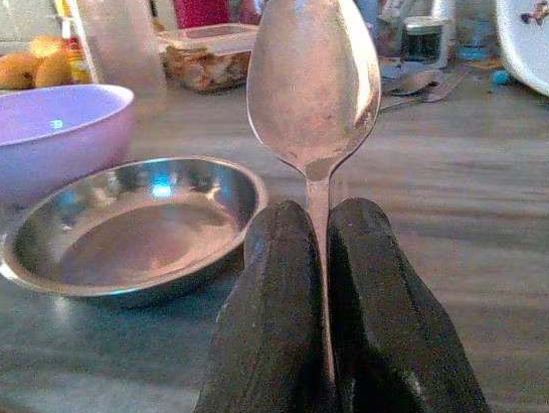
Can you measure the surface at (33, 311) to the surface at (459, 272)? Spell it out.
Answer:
Twenty-one centimetres.
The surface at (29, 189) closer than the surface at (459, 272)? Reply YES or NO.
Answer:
NO.
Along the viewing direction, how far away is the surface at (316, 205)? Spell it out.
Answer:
Eleven centimetres.
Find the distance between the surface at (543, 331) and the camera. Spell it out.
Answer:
Seventeen centimetres.
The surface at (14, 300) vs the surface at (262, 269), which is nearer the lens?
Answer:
The surface at (262, 269).
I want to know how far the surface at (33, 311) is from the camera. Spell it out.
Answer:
Twenty centimetres.
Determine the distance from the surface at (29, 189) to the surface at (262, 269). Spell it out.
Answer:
Twenty-five centimetres.
